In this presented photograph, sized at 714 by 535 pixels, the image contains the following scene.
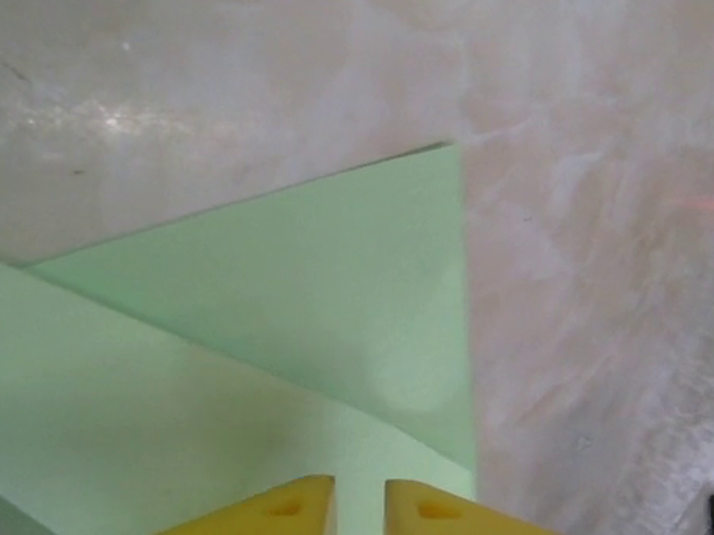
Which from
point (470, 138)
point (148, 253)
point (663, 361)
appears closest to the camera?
point (148, 253)

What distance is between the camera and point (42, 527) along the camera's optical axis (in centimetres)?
6.9

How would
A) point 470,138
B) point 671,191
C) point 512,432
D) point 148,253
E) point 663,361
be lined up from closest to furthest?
1. point 148,253
2. point 470,138
3. point 512,432
4. point 671,191
5. point 663,361

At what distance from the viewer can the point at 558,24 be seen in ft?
0.385

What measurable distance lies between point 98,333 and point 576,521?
210 mm

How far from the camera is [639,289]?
198 millimetres

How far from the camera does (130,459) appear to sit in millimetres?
75

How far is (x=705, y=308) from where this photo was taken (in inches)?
10.75

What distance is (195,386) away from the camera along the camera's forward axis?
0.259 ft

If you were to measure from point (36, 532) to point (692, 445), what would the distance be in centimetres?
37.6

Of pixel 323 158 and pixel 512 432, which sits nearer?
pixel 323 158

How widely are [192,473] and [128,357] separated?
22mm

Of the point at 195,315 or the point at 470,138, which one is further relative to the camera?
the point at 470,138

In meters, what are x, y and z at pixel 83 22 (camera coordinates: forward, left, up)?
(0.058, 0.026, 0.023)

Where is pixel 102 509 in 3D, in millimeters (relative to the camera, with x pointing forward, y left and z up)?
(74, 31, -30)

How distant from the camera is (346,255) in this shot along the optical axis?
9.3cm

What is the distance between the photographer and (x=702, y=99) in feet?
0.621

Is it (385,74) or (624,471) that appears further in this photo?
(624,471)

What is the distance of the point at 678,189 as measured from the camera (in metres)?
0.197

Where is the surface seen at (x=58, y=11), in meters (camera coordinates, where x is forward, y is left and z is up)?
(0.056, 0.027, 0.023)

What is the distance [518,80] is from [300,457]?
7.7 centimetres
